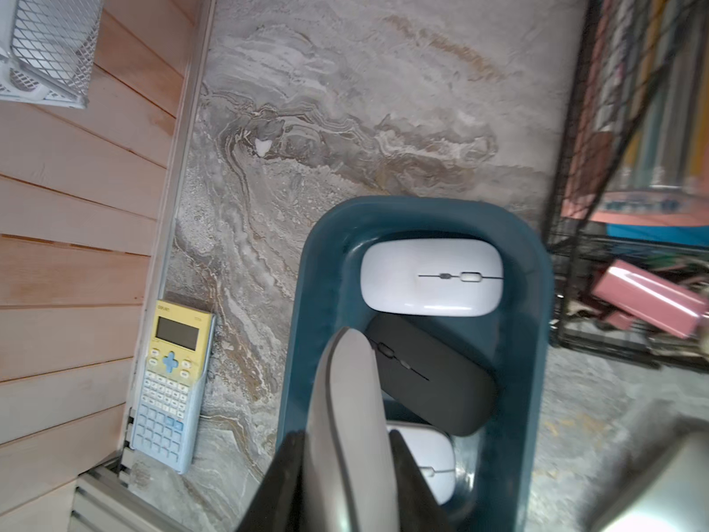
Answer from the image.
the surface at (670, 468) camera distance - 19.3 centimetres.
the surface at (399, 475) camera distance - 6.3 centimetres.
the surface at (206, 49) camera distance - 34.8 centimetres.
the surface at (137, 404) camera distance - 33.3 centimetres.
the surface at (75, 295) camera distance - 33.1 centimetres.
the surface at (435, 354) camera distance - 23.1 centimetres.
true distance the surface at (206, 49) to the surface at (435, 354) - 40.1 centimetres.
lens-to-surface at (381, 355) distance - 24.2 centimetres.
